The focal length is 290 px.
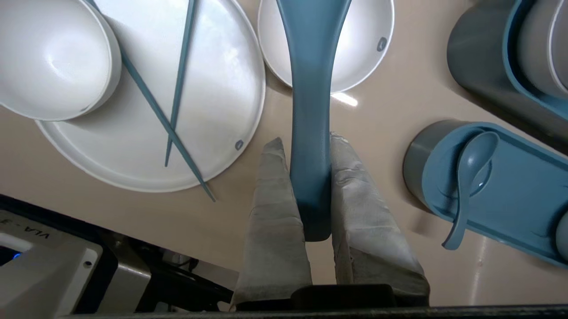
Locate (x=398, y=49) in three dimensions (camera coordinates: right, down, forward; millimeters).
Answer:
(130, -128, 328)

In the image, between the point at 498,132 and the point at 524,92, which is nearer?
the point at 524,92

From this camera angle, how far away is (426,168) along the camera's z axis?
1.009 ft

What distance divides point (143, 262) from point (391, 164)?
38.8cm

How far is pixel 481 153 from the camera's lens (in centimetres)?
32.3

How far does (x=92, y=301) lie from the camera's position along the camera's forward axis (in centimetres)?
41.8

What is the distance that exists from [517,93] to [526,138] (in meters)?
0.104

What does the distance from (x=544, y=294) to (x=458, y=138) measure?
351mm

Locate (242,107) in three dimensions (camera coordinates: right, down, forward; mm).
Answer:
(-48, -59, 319)

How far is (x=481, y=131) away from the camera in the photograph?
327 millimetres

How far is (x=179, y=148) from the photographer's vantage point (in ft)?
1.044

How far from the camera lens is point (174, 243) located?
14.26 inches

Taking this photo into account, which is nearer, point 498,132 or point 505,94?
point 505,94

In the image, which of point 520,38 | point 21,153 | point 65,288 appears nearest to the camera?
point 520,38

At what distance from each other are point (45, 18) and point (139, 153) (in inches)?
5.77

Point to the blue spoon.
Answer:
(310, 88)

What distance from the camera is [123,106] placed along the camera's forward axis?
311 mm

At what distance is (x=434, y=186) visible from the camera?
0.338m
